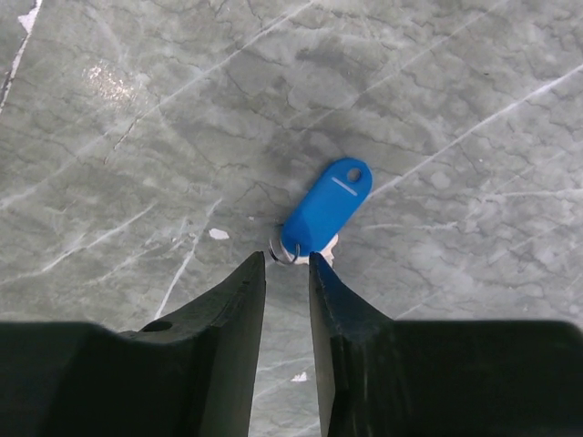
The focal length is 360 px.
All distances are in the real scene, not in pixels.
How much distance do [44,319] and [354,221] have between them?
0.145 metres

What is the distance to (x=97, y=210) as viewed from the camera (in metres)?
0.137

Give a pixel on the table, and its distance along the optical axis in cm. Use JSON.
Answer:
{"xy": [136, 137], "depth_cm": 12.6}

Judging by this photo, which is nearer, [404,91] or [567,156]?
[404,91]

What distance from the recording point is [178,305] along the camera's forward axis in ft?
0.544

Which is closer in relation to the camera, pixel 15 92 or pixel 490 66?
pixel 15 92

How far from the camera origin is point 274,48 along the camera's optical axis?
12.0 centimetres

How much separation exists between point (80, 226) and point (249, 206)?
0.217 ft

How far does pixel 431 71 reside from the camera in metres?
0.132

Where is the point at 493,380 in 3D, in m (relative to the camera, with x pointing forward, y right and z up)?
(0.031, 0.017, -0.014)

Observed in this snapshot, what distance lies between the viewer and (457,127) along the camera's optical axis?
0.476 feet

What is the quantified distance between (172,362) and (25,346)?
18 millimetres

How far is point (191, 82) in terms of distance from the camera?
12.1cm

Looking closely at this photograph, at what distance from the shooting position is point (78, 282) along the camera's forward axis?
0.496 feet

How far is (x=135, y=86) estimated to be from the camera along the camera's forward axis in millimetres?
118

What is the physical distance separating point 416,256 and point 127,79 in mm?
143

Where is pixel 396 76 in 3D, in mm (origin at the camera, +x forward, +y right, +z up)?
(131, 36, 52)

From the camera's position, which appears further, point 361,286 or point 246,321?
point 361,286
